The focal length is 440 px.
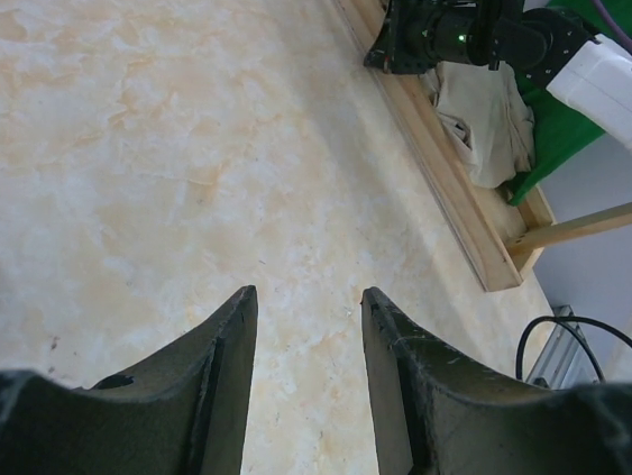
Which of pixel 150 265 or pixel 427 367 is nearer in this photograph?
pixel 427 367

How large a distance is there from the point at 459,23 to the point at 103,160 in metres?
0.370

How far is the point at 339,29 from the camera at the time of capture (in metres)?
0.617

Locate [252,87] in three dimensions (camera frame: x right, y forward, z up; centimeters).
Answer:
(-7.1, 48.1, 16.5)

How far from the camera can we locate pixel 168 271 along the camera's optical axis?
0.365m

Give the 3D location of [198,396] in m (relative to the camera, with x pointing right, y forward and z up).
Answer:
(-0.021, 0.076, -0.028)

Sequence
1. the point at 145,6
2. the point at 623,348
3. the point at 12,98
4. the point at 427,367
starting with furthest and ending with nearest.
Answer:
the point at 623,348, the point at 145,6, the point at 12,98, the point at 427,367

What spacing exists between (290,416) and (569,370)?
0.598m

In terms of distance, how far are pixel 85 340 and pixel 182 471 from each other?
11.28 inches

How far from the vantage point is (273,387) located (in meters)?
0.398

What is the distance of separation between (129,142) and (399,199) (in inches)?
13.92

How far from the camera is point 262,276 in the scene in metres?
0.423

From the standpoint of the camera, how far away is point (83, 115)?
1.163 feet

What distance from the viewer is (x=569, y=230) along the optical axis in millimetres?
648

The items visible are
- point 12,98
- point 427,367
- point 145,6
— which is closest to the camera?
point 427,367

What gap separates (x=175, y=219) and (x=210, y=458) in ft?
1.050

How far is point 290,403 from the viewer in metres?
0.404

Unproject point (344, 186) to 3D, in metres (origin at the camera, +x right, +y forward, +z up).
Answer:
(0.034, 0.532, 0.061)

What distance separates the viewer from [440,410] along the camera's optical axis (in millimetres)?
62

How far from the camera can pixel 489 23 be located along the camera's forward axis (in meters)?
0.434

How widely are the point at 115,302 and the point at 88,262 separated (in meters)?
0.037

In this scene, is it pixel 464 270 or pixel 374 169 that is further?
pixel 464 270

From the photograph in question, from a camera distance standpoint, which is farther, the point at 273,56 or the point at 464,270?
the point at 464,270
